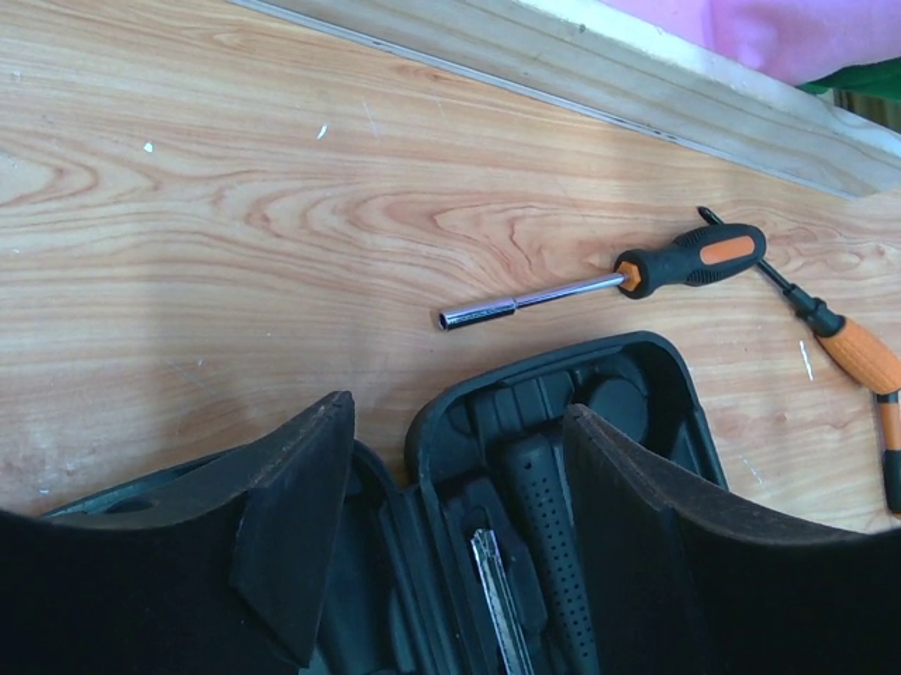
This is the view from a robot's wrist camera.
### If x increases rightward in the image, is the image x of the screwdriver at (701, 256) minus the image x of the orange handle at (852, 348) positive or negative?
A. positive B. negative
B. negative

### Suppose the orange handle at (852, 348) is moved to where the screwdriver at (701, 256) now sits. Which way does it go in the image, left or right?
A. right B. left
B. left

